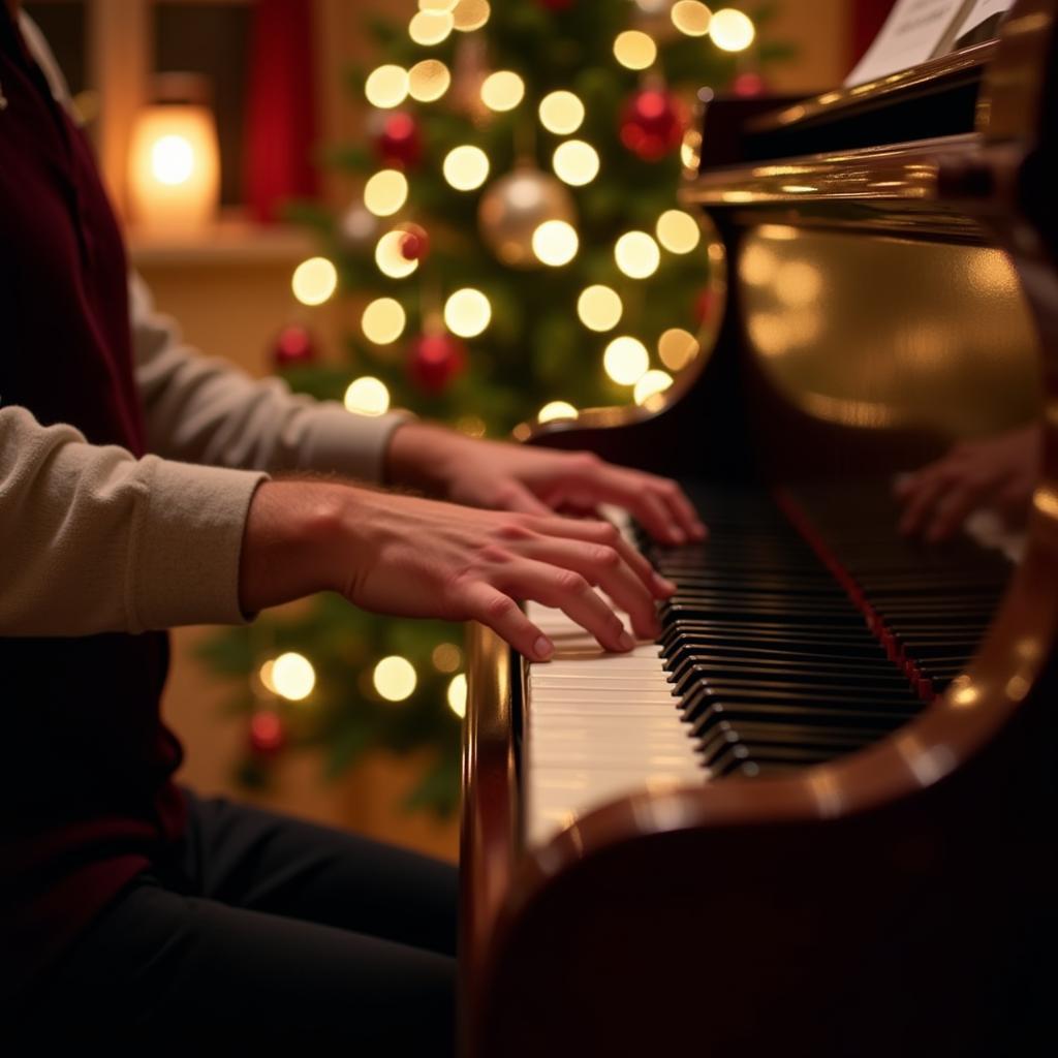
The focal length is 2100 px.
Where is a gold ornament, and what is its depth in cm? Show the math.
Location: (522, 213)
Edges: (494, 253), (549, 176)
Size in the image = √((549 - 494)² + (253 - 176)²) = 95 px
Real size ≈ 7.9 cm
Distance from the camera = focal length · real size / size in the image = 2100 · 7.9 / 95 = 174.6 cm
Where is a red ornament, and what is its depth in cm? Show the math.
Location: (653, 124)
Edges: (644, 160), (662, 89)
Size in the image = √((662 - 644)² + (160 - 89)²) = 73 px
Real size ≈ 6.1 cm
Distance from the camera = focal length · real size / size in the image = 2100 · 6.1 / 73 = 175.5 cm
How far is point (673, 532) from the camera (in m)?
1.116
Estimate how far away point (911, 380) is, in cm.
101.6
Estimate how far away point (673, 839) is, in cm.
66.4
